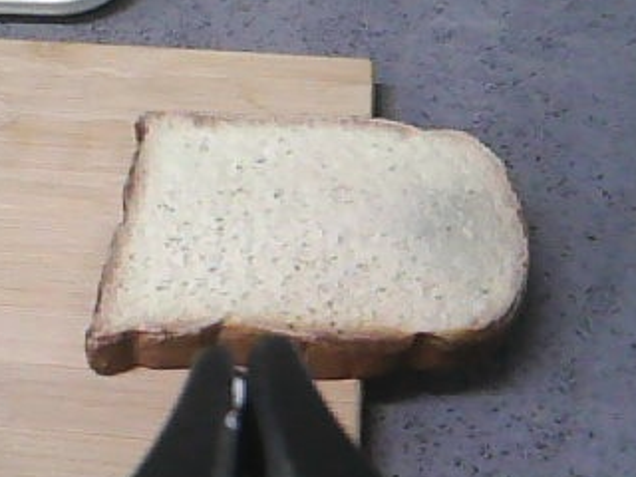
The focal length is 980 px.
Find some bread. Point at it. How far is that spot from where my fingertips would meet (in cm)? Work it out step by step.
Where the fingertips would meet: pixel (261, 418), depth ≈ 11.7 cm
Bread: pixel (364, 241), depth ≈ 32.2 cm
Ahead = object depth − fingertip depth = 32.2 − 11.7 = 20.5 cm
Right of the fingertips ≈ 3.9 cm
Down from the fingertips ≈ -0.2 cm
Straight-line distance = √(ahead² + right² + down²) = √(20.5² + 3.9² + (-0.2)²) = 20.9 cm
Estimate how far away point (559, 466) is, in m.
0.295
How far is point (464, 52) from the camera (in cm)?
45.8
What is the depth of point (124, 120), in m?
0.401
